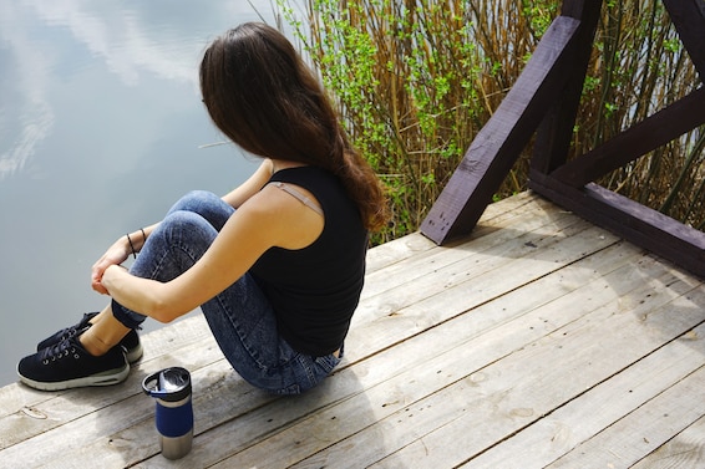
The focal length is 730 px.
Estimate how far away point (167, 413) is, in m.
1.506
